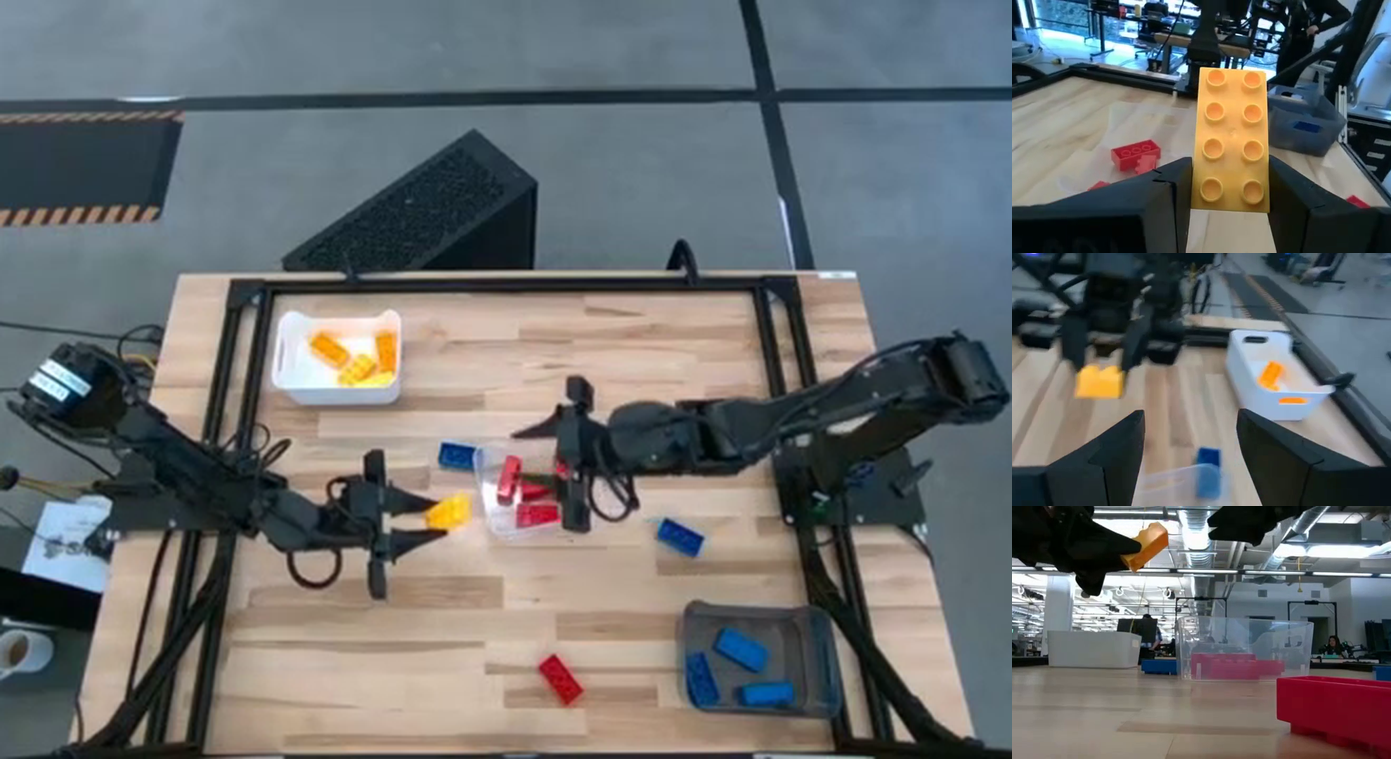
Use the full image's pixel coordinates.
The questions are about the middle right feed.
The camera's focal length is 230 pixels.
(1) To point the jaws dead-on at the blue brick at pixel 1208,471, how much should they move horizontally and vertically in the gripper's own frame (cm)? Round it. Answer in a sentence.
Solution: Pointing the fingers straight at the blue brick at pixel 1208,471 calls for a shift of 3 centimetres to the right and 13 centimetres down.
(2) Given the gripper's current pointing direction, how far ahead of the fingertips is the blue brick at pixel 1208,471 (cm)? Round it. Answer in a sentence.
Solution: Depth-wise, along the approach, the blue brick at pixel 1208,471 lies in front of the fingers by 11 centimetres.
